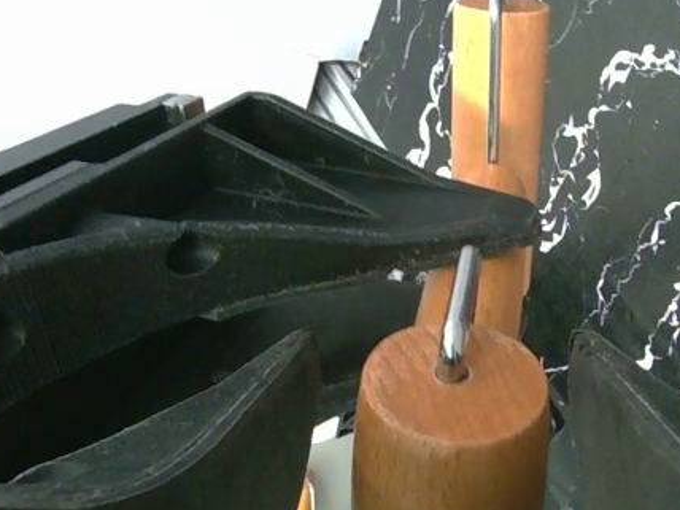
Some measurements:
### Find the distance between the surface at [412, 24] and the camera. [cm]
The distance between the lens and the surface at [412, 24] is 56.6 cm.

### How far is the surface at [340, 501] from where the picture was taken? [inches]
The distance between the lens and the surface at [340, 501] is 31.6 in.

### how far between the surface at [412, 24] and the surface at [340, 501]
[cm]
The distance separating the surface at [412, 24] and the surface at [340, 501] is roughly 53.3 cm.

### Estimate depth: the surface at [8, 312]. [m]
The z-distance from the camera to the surface at [8, 312] is 0.111 m.

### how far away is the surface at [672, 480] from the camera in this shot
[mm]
The distance from the camera to the surface at [672, 480] is 76 mm.

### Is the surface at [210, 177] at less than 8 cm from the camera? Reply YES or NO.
NO

